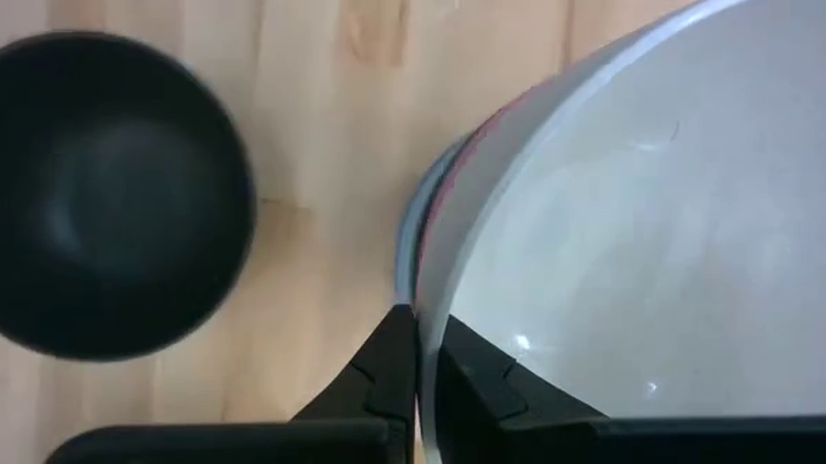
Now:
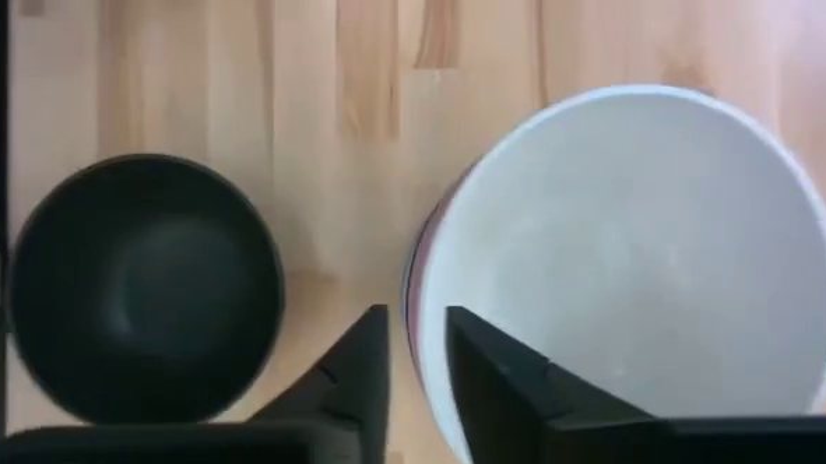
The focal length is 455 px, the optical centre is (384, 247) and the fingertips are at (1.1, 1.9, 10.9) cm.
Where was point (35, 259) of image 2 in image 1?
out of view
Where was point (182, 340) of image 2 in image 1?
[134, 260]
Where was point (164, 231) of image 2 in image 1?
[118, 132]
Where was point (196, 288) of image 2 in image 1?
[154, 203]
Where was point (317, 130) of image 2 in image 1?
[312, 43]
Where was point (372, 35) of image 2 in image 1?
out of view
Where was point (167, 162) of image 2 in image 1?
[128, 49]
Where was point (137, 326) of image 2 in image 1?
[82, 239]
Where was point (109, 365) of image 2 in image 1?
[47, 281]
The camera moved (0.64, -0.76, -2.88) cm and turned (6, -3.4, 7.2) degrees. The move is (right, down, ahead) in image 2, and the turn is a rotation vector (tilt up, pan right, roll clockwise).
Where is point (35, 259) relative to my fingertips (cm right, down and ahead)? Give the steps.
Same point in image 1: out of view, so can't triangulate
Depth ≈ 24.6 cm
Right of the camera ≈ -19.1 cm
Down from the camera ≈ 0.6 cm
From the fingertips = (right, down, depth) − fingertips = (-19.1, 0.6, 24.6) − (1.1, 1.9, 10.9) = (-20.2, -1.3, 13.7) cm
If I closed now, would that point be between the fingertips? no
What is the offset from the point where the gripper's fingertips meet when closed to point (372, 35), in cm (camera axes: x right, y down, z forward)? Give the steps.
Same point in image 1: out of view, so can't triangulate
Depth ≈ 31.4 cm
Right of the camera = (x − centre x) × depth ÷ focal length = (372 − 384) × 31.4 ÷ 455 = -0.8 cm
Down from the camera = (y − centre y) × depth ÷ focal length = (35 − 247) × 31.4 ÷ 455 = -14.6 cm
From the fingertips = (right, down, depth) − fingertips = (-0.8, -14.6, 31.4) − (1.1, 1.9, 10.9) = (-1.9, -16.5, 20.5) cm
If I closed now, would that point be between the fingertips? no
